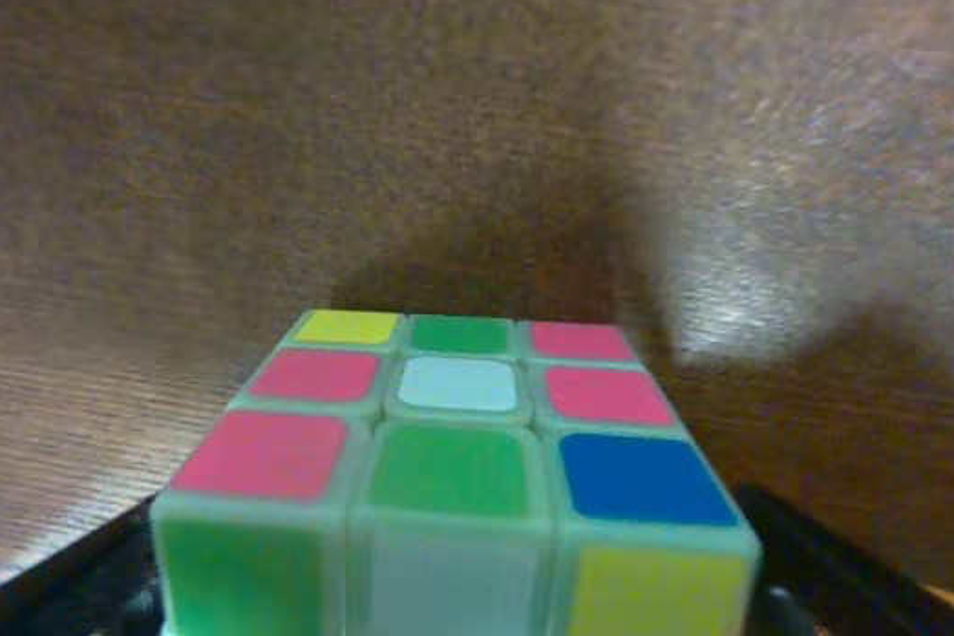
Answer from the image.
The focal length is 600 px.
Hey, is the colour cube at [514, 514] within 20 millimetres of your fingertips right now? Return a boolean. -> false
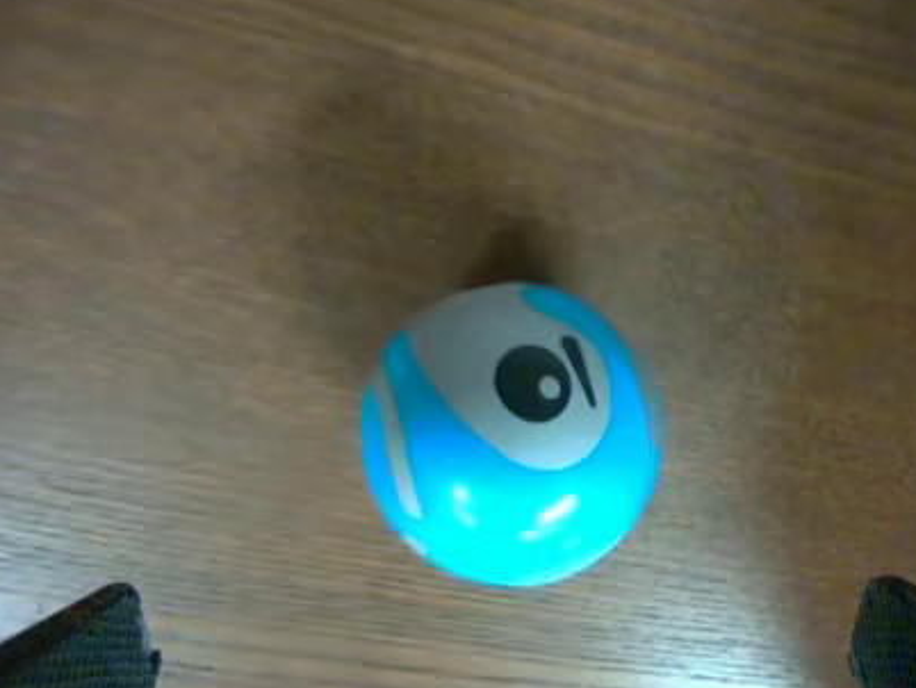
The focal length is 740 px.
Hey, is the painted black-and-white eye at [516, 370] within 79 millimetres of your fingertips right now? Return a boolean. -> true
